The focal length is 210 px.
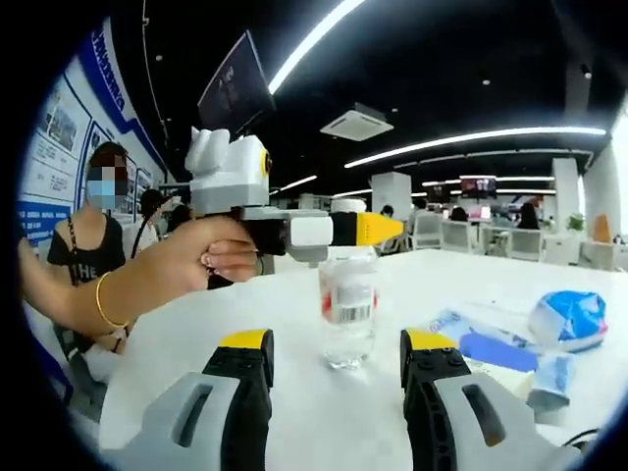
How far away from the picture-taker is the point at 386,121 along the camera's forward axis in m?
3.29

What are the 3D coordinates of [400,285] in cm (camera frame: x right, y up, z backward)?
(17.1, -11.5, -49.6)

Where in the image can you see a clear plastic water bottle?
[347, 309]

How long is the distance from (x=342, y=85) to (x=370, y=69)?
54.4 cm

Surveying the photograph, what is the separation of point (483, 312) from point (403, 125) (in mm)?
4230

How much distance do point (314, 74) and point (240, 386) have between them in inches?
126.03

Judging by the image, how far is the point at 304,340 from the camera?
0.857ft

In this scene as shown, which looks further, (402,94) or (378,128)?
(378,128)

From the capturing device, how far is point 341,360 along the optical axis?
203 millimetres

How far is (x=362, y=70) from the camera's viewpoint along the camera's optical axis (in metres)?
2.13

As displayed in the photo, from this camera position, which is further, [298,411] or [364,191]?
[364,191]

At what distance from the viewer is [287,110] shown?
3.12m

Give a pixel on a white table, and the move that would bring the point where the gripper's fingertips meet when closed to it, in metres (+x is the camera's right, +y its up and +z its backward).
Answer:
[295,392], offset (-0.047, -0.095, -0.033)

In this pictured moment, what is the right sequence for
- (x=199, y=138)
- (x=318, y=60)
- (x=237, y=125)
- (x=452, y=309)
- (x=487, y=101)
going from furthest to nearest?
(x=487, y=101), (x=318, y=60), (x=237, y=125), (x=452, y=309), (x=199, y=138)

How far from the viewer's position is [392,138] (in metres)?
4.19

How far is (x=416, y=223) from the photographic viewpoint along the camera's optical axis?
2967 mm

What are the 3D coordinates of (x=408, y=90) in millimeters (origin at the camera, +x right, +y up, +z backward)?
(1181, 2310, -2484)

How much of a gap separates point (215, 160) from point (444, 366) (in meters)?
0.19

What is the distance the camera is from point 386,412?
131mm
